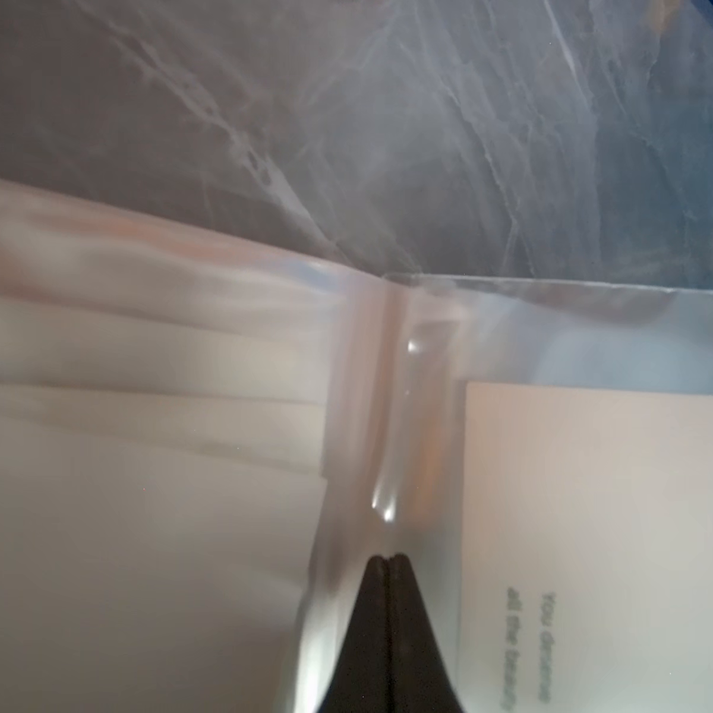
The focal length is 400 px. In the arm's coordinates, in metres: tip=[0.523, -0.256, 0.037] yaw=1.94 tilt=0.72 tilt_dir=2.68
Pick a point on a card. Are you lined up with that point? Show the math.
Card: at (155, 573)
Where the gripper would land if it went straight down: (370, 556)
Error right in the image ≈ -0.048 m
Error up in the image ≈ 0.009 m, after correcting for the viewing angle (in raw pixels, the point is below the landing spot)
Image right, in the arm's axes = (cos(yaw), sin(yaw)) = (cos(1.94), sin(1.94)) = (-0.361, 0.933)
Image up, in the arm's axes = (-sin(yaw), cos(yaw)) = (-0.933, -0.361)
Move = error right × image right + error up × image up = -0.048 × (-0.361, 0.933) + 0.009 × (-0.933, -0.361) = (0.009, -0.048) m
Target = tip + move = (0.523, -0.256) + (0.009, -0.048) = (0.532, -0.304) m
Length of the move = √(0.009² + (-0.048)²) = 0.049 m
Lined up (within 0.02 m)? 0.049 ≥ 0.02, so no
